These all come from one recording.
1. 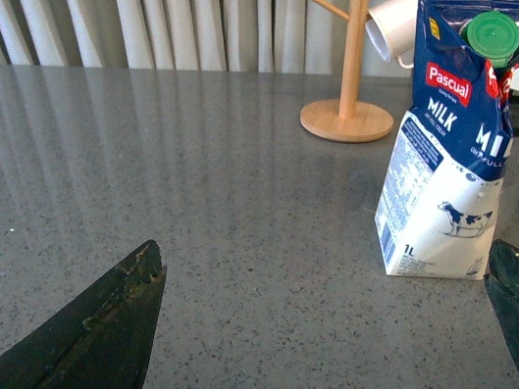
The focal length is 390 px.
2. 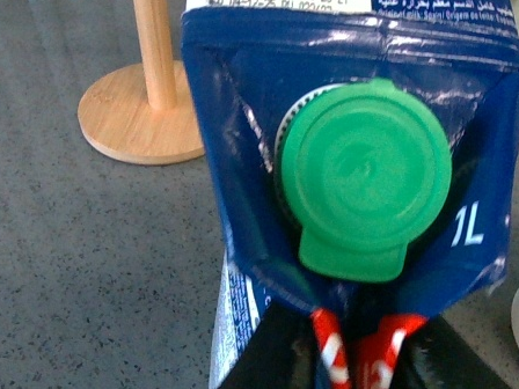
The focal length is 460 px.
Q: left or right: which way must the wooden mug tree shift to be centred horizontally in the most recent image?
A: right
